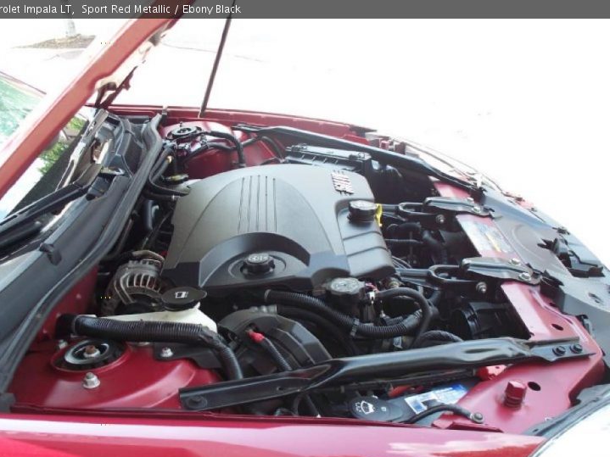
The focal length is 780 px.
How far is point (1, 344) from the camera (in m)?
1.297
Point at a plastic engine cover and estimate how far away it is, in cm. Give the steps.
Location: (274, 231)
Edges: (172, 237), (377, 225)
Apparent span = √((377 - 172)² + (237 - 225)²) = 205 px
Real span ≈ 44.0 cm
Depth = focal length × real span / apparent span = 780 × 44.0 / 205 = 167.4 cm
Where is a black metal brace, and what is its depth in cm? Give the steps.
Location: (379, 368)
Edges: (179, 395), (579, 344)
Apparent span = √((579 - 179)² + (395 - 344)²) = 403 px
Real span ≈ 71.0 cm
Depth = focal length × real span / apparent span = 780 × 71.0 / 403 = 137.4 cm
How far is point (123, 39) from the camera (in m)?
1.307
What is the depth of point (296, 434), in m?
1.166
